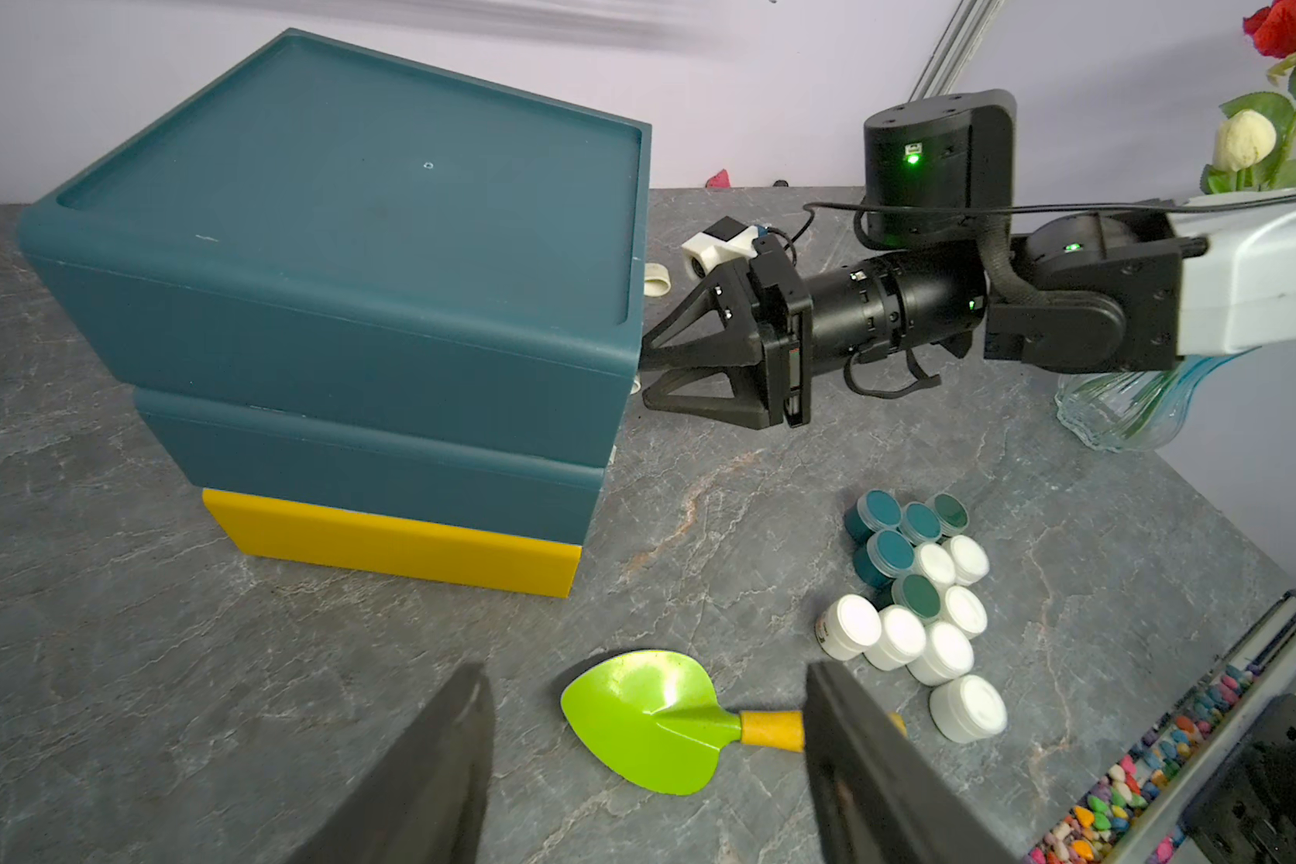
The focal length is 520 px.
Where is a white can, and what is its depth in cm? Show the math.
Location: (969, 711)
Edge pixels: (934, 721), (1001, 697)
Span in pixels = √((1001 − 934)² + (721 − 697)²) = 71 px
Physical span ≈ 4.6 cm
Depth = focal length × physical span / span in pixels = 520 × 4.6 / 71 = 33.7 cm
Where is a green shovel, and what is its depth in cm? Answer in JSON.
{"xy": [644, 711], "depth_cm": 31.9}
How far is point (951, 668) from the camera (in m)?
0.359
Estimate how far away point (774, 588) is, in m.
0.394
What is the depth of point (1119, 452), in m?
0.603
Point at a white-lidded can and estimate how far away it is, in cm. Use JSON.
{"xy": [896, 649], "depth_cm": 35.9}
